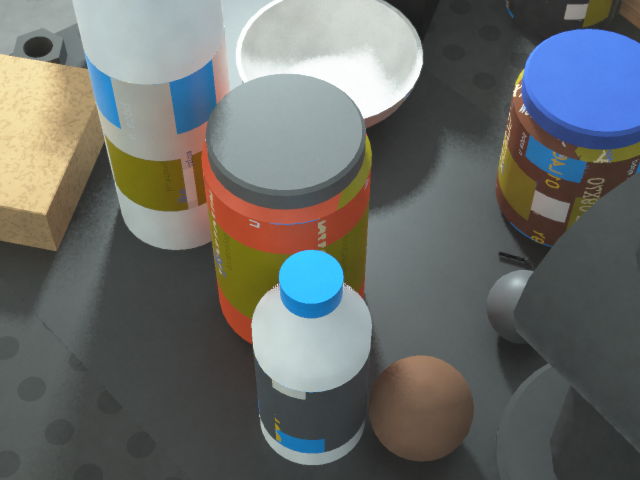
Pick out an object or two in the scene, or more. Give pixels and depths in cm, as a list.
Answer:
- ball (421, 408): 60.5 cm
- jar (569, 131): 64.3 cm

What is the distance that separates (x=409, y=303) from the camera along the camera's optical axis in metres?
0.706

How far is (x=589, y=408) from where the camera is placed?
0.536m

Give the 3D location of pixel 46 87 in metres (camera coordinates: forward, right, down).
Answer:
(0.755, -0.176, -0.098)

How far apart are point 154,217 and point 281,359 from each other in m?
0.176

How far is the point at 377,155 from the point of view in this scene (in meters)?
0.772

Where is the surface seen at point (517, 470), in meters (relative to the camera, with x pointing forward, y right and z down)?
(0.605, 0.102, 0.119)

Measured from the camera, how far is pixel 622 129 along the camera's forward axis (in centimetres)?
63.9

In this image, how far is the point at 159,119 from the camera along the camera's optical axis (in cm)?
62.8

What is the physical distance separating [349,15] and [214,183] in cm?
27.2

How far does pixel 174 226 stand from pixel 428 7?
248mm

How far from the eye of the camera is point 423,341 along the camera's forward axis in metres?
0.690

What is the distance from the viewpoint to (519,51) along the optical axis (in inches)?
32.57

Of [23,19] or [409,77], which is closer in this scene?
[409,77]

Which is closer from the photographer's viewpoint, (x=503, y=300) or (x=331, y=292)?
(x=331, y=292)

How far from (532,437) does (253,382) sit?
163 millimetres

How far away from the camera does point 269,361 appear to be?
22.36 inches

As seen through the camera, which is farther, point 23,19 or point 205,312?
point 23,19
